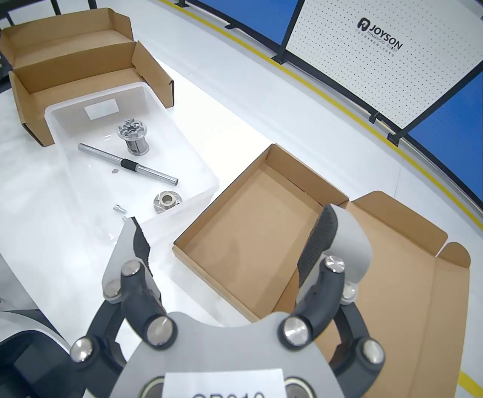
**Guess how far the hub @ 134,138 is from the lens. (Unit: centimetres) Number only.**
35.9

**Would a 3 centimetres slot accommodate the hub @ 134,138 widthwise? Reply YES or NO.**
NO.

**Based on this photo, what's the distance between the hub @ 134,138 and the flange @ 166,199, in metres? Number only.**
0.142

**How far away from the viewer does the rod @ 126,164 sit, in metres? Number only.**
0.365

